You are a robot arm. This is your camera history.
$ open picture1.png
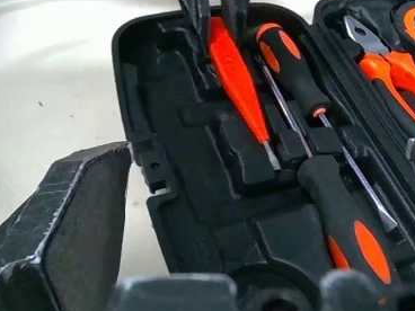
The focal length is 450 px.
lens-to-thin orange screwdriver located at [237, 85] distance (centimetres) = 26
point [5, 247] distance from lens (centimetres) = 6
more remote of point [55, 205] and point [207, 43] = point [207, 43]
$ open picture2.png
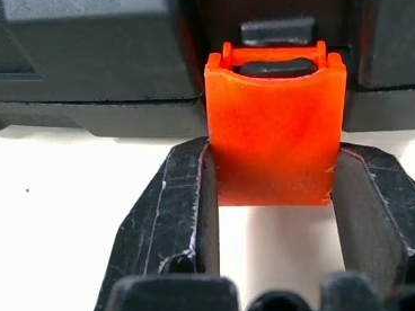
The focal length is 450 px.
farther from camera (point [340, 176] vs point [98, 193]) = point [98, 193]
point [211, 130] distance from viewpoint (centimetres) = 10
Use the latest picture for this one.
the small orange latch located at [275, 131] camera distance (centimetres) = 9
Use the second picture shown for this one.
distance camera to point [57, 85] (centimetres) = 11
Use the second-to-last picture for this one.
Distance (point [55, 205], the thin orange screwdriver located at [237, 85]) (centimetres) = 21
